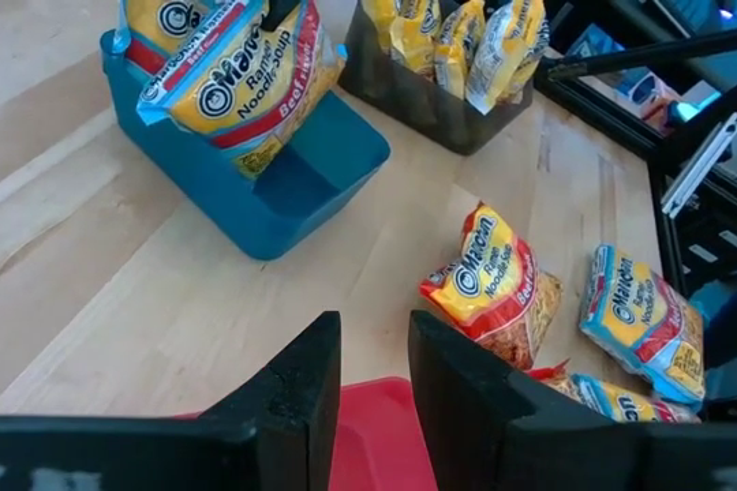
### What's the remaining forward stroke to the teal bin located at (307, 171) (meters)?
0.288 m

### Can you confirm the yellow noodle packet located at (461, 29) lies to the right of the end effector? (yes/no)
yes

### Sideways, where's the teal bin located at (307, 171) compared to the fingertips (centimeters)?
left: 3.2 cm

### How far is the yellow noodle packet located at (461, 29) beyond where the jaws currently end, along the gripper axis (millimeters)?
378 mm

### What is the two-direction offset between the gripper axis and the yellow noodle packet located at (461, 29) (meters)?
right: 0.115 m, up: 0.112 m

